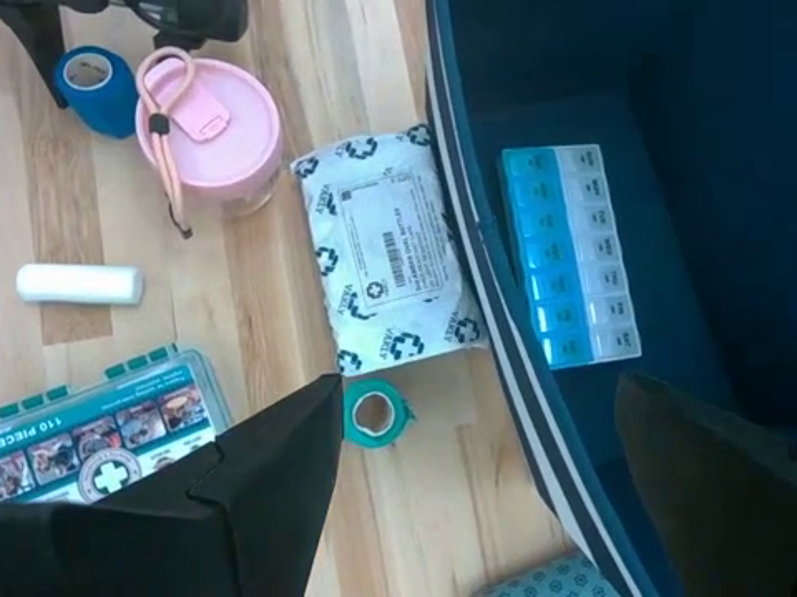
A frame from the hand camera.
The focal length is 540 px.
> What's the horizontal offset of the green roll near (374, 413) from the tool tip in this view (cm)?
Left 5.2 cm.
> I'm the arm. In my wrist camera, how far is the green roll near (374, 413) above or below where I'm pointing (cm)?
Down 15.3 cm.
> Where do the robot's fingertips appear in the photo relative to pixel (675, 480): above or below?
Above.
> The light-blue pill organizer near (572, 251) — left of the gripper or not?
No.
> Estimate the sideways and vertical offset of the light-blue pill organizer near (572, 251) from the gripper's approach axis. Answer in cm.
Right 10.5 cm and down 6.0 cm.
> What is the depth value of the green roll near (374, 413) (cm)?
Approximately 38.4 cm.
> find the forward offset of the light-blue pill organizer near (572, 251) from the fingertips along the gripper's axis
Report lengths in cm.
Approximately 33.5 cm.
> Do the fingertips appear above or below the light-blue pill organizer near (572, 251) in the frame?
Below.
